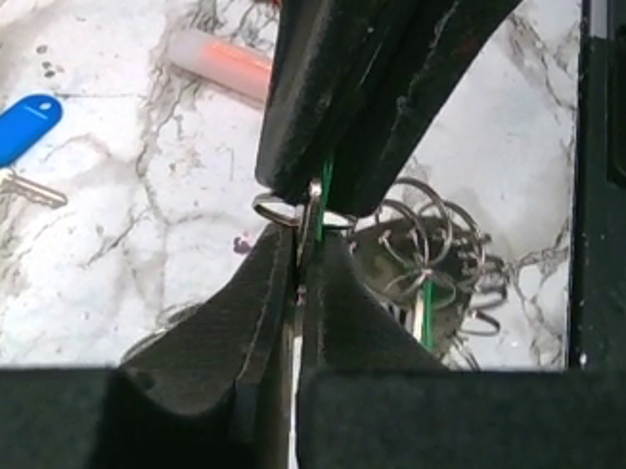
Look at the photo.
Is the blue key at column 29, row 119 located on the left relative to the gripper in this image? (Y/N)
Y

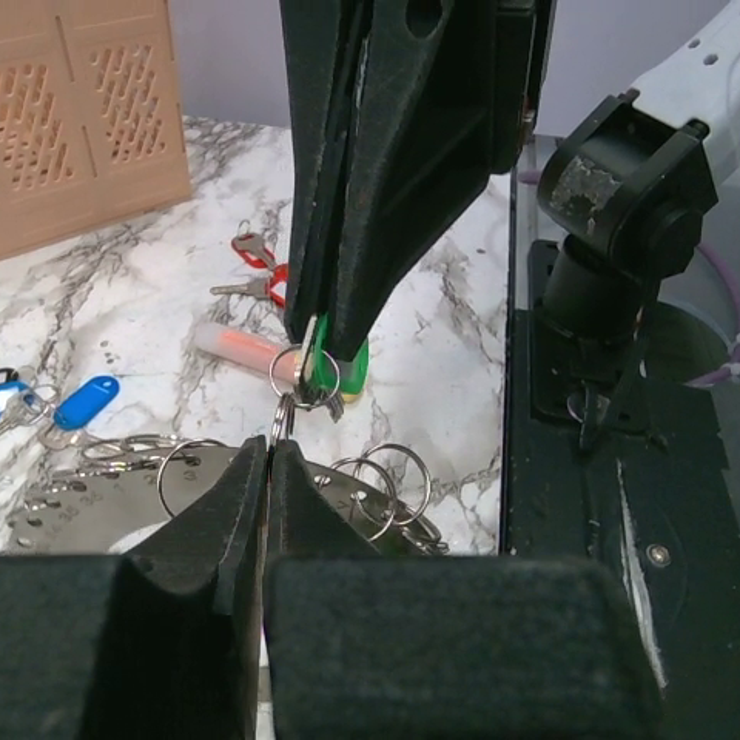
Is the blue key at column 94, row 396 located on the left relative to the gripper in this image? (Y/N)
Y

